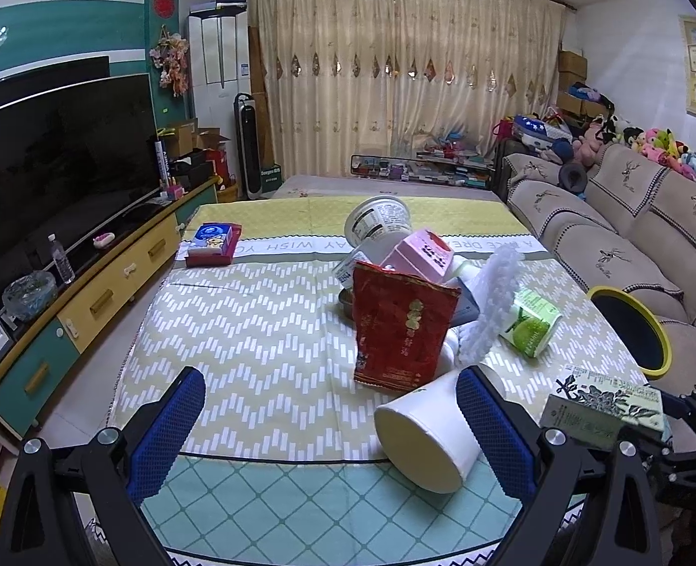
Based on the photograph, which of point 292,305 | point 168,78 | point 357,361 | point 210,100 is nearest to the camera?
point 357,361

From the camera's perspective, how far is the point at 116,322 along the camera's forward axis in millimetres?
1316

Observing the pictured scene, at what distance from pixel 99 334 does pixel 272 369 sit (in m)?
1.571

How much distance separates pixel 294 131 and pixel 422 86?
134.6 centimetres

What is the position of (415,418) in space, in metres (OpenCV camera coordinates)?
(0.044, 0.084, 0.178)

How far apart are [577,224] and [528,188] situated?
2.006 feet

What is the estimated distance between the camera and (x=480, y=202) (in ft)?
1.999

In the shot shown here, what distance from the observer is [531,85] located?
2.179 meters

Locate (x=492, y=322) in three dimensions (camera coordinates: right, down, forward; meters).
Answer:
(0.102, 0.027, 0.199)

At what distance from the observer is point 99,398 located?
0.941 meters

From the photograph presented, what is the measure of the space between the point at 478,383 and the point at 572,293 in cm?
44.4

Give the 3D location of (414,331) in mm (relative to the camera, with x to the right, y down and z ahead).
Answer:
(52, 38, 237)

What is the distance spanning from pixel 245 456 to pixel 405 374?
0.149 meters

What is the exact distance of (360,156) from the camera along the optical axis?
277.9cm

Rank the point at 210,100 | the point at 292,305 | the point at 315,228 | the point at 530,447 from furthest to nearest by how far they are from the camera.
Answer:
the point at 210,100 > the point at 315,228 > the point at 292,305 > the point at 530,447

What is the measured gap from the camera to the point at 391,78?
2.474m

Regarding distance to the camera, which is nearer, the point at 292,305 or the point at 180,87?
the point at 292,305

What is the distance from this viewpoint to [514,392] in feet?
0.873

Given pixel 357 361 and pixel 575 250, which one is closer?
pixel 357 361

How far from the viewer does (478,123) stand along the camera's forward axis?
8.450ft

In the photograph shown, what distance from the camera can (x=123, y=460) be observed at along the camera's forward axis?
5.3cm

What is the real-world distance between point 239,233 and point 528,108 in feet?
10.441
